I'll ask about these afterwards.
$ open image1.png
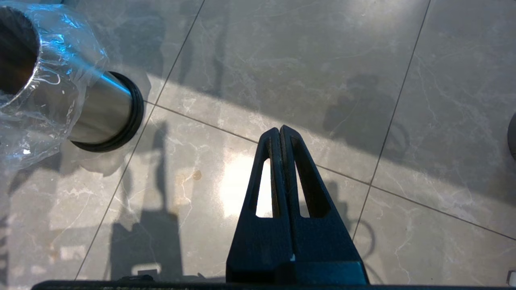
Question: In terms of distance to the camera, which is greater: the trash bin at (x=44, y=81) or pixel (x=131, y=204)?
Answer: Pixel (x=131, y=204)

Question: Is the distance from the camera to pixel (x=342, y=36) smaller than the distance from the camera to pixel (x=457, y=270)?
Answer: No

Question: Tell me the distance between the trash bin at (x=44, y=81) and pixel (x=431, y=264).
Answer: 84.5 cm

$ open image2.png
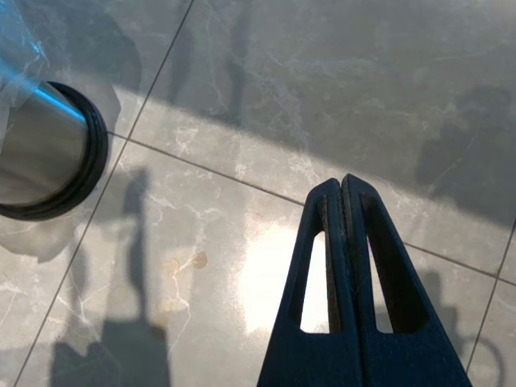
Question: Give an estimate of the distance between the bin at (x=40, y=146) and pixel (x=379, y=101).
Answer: 47.5 cm

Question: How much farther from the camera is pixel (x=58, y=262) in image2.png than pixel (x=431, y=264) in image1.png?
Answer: 12.6 cm

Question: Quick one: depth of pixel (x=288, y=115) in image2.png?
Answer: 68.5 cm

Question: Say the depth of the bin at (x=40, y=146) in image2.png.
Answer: 61.6 cm

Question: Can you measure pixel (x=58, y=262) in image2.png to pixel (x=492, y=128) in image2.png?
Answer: 68.2 cm

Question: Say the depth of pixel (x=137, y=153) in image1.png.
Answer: 67.7 cm

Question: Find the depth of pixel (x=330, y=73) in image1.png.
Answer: 67.0 cm

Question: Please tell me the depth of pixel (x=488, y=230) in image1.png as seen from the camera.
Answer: 58.5 cm

